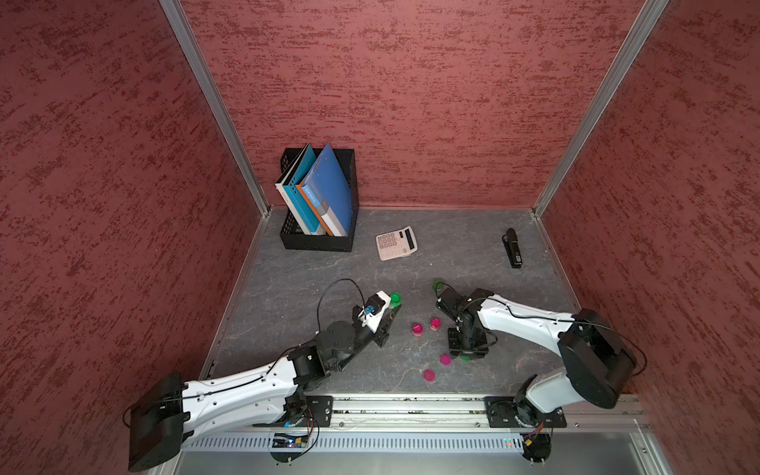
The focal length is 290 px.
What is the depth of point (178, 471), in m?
0.69
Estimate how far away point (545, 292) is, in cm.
99.3
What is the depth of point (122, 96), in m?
0.60
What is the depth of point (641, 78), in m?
0.77
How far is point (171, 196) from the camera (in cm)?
73.9
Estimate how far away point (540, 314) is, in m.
0.52
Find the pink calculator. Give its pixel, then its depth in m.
(401, 242), 1.087 m
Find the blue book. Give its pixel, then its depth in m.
(328, 190), 1.046 m
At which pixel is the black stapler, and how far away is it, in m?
(509, 240), 1.097 m
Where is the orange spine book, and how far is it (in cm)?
(314, 208), 93.2 cm
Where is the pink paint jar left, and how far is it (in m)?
(417, 329), 0.880 m
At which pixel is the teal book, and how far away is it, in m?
(287, 183), 0.869 m
